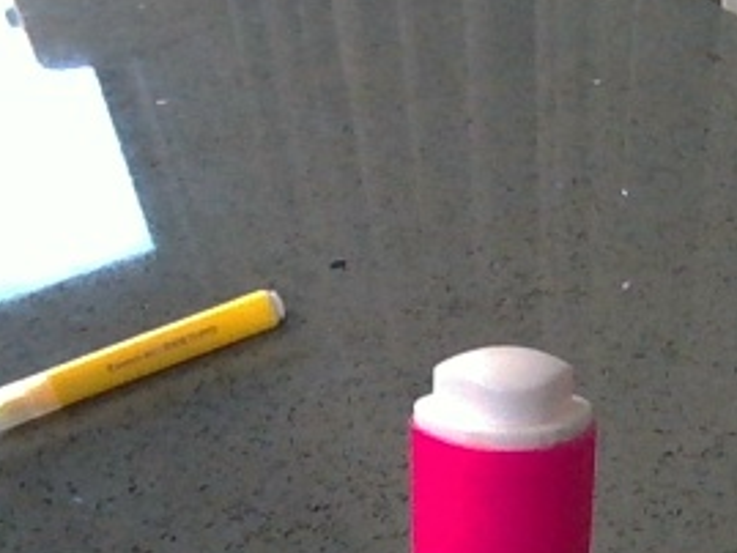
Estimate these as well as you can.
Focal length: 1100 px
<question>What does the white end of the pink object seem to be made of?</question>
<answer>Plastic</answer>
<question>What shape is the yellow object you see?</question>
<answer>It is a long, thin cylinder.</answer>
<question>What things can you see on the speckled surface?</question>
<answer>A yellow marker and a pink object with a white end</answer>
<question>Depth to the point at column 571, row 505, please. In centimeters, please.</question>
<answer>8.5</answer>
